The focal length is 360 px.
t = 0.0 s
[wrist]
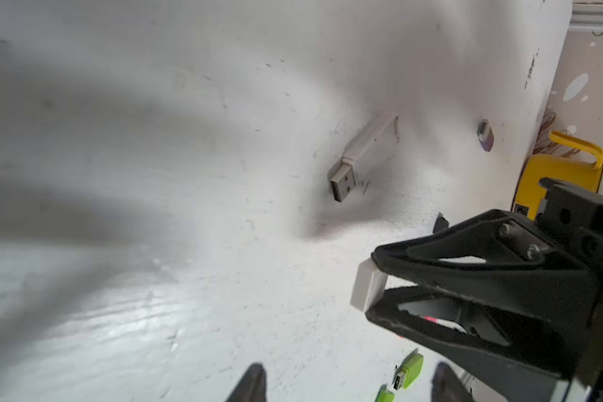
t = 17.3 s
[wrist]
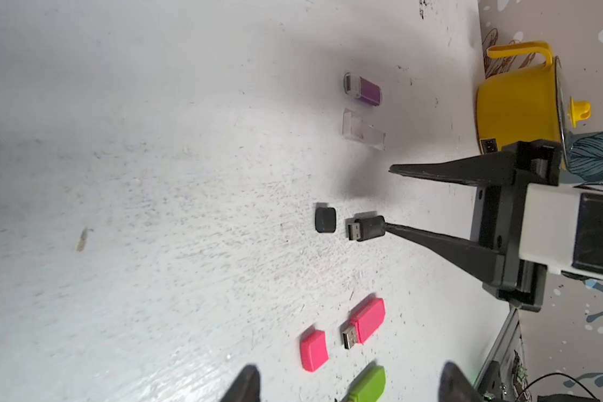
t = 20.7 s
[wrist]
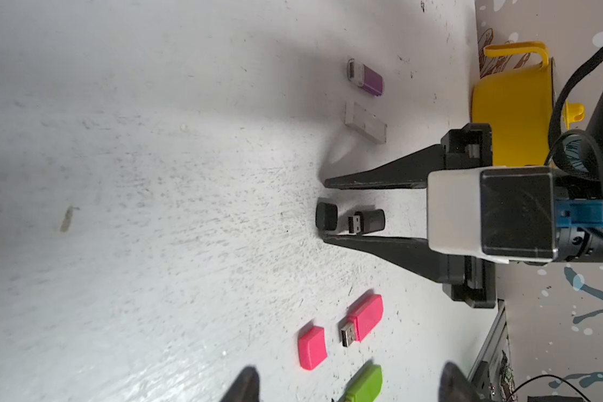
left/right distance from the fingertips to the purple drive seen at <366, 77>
1.5 cm to the right
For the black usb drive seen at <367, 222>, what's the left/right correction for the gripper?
1.5 cm to the right
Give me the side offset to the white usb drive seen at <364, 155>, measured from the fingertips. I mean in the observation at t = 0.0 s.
0.8 cm to the right
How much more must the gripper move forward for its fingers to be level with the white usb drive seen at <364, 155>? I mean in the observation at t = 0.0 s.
9.6 cm
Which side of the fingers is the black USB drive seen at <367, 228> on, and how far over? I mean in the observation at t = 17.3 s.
1.6 cm to the right
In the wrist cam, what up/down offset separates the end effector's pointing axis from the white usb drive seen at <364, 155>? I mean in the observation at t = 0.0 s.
1.7 cm up
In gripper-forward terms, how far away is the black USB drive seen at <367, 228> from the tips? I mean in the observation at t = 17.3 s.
18.2 cm
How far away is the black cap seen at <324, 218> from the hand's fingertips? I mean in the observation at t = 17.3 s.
16.1 cm
